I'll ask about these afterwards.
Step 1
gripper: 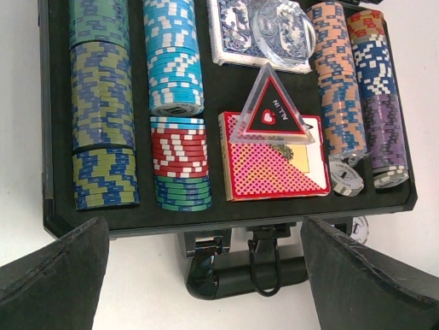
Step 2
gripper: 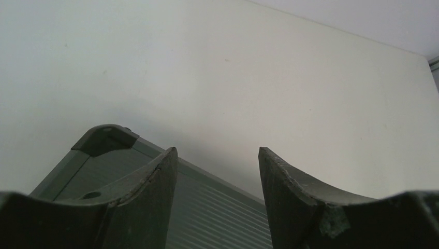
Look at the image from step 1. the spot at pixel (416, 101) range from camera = 47.5 cm
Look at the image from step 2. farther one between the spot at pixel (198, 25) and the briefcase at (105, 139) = the spot at pixel (198, 25)
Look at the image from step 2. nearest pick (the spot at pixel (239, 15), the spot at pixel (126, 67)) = the spot at pixel (126, 67)
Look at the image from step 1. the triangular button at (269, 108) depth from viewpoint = 27.7 cm
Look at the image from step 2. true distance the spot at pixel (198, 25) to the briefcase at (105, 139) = 28.9 cm
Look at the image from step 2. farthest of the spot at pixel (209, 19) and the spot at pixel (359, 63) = the spot at pixel (359, 63)
